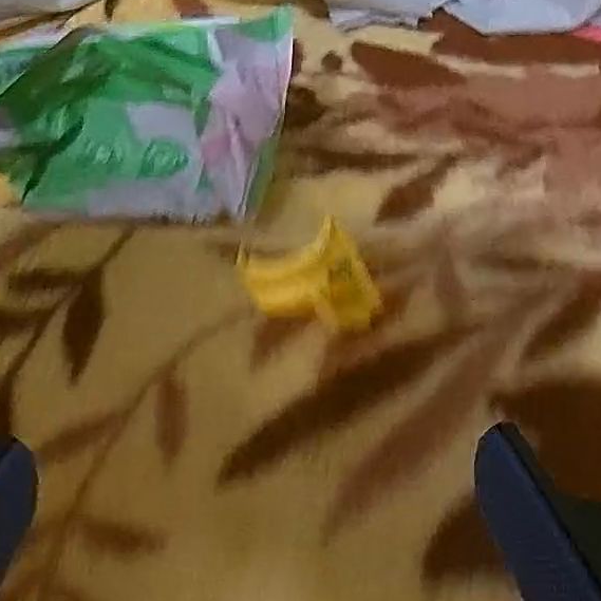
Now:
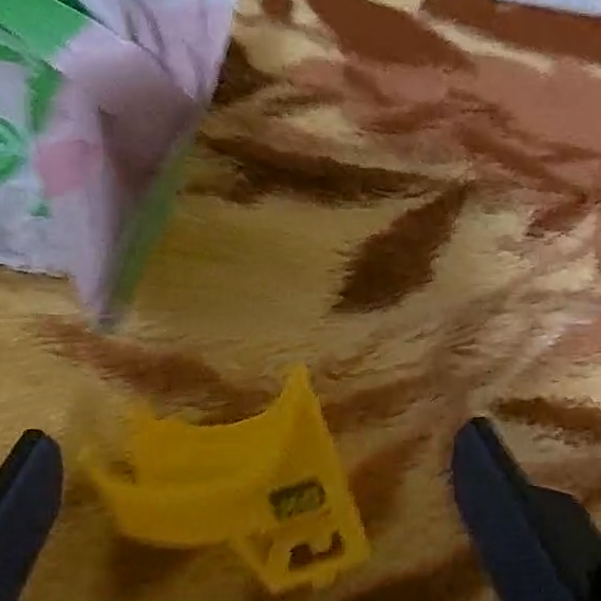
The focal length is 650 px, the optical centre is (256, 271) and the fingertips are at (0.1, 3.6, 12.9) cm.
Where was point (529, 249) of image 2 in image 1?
[497, 182]
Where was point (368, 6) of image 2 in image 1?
[394, 54]
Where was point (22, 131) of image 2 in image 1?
[188, 142]
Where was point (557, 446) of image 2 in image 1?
[507, 281]
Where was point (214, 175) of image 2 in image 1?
[300, 164]
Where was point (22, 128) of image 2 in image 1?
[189, 139]
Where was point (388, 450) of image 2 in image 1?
[402, 283]
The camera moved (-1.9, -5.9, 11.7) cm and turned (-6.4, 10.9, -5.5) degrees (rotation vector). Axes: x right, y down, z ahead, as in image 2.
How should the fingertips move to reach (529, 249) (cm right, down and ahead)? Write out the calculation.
In image 1: (497, 182)
Lens distortion: significant, but it mostly cancels in the depth
Without the rotation = (497, 182) rotated by (6.4, -10.9, 5.5) degrees = (378, 130)
Disparity in x = 378 - 529 = -151 px
Pixels from centre = 378 - 256 = 122 px
Depth = (focal length * move right - pixels from centre * move ahead) / disparity = (650 * (-1.9) - 122 * 11.7) / (-151) = (-1235 - 1427.4) / (-151) = -2662.4 / (-151) = 17.6 cm
Right of the camera: about 7.9 cm
Down from the camera: about -0.6 cm
From the fingertips = (right, down, depth) - fingertips = (7.9, -0.6, 17.6) - (0.1, 3.6, 12.9) = (7.8, -4.2, 4.7) cm
Between the fingers? no
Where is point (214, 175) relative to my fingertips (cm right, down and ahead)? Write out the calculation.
In image 1: (300, 164)
Lens distortion: small
Without the rotation = (300, 164) rotated by (6.4, -10.9, 5.5) degrees = (189, 86)
Disparity in y = 86 - 175 = -89 px
Pixels from centre = 86 - 271 = -185 px
Depth = (focal length * move down - pixels from centre * move ahead) / disparity = (650 * (-5.9) - (-185) * 11.7) / (-89) = (-3835 - (-2164.5)) / (-89) = -1670.5 / (-89) = 18.8 cm
Right of the camera = (x - centre x) * depth / focal length = (214 - 256) * 18.8 / 650 = -1.2 cm
Down from the camera = (y - centre y) * depth / focal length = (175 - 271) * 18.8 / 650 = -2.8 cm
From the fingertips = (right, down, depth) - fingertips = (-1.2, -2.8, 18.8) - (0.1, 3.6, 12.9) = (-1.3, -6.4, 5.9) cm
Between the fingers? no
